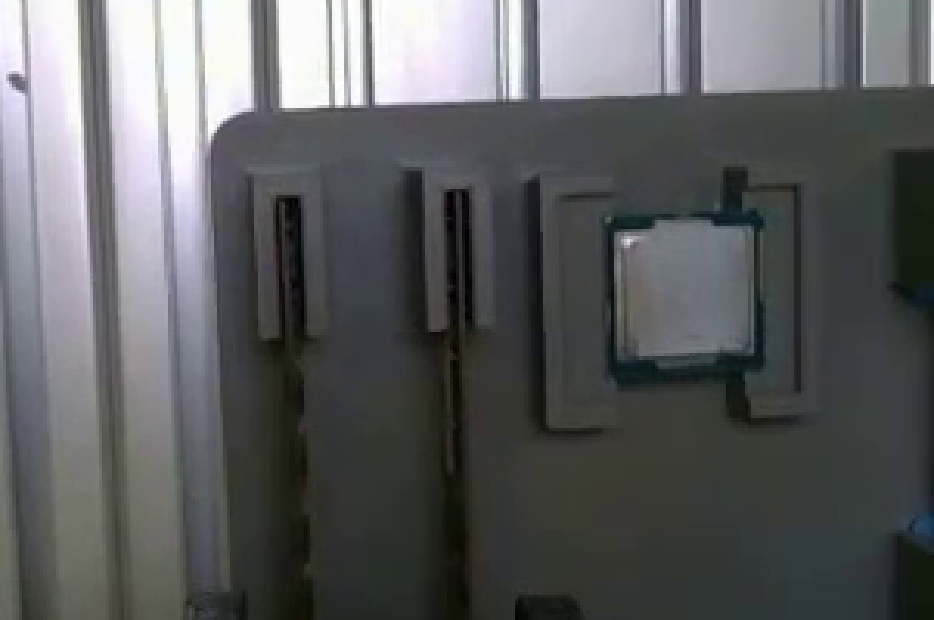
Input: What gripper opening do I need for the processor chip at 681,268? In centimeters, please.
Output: 3.4
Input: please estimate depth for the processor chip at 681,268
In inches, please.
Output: 10.8
